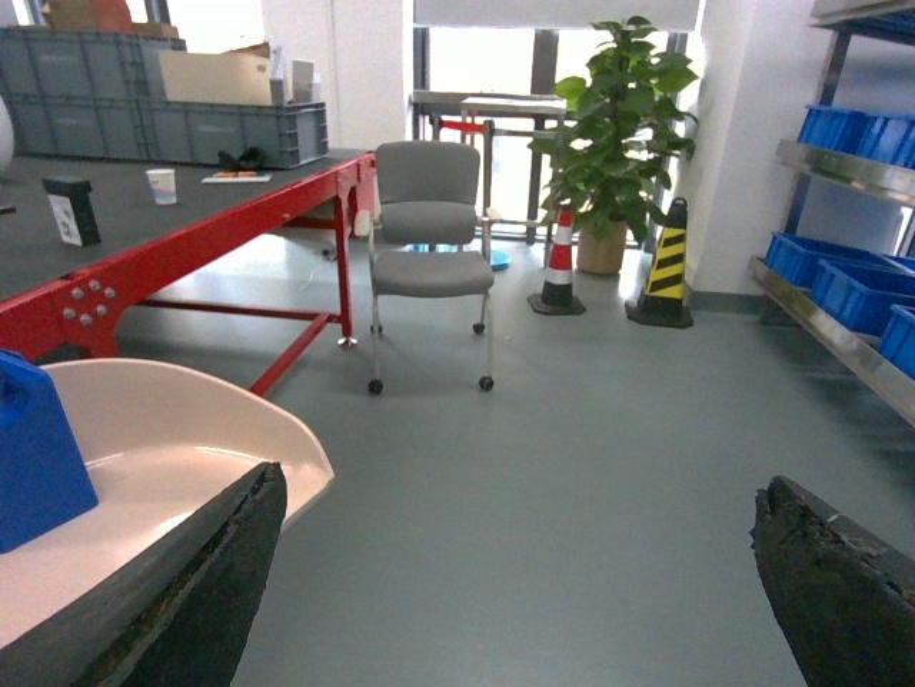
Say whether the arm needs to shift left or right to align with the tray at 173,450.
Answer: I'm going with left.
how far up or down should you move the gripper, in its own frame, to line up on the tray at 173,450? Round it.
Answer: You'd move 14 cm down.
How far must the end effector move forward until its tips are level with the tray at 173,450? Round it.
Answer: Estimated 18 cm.
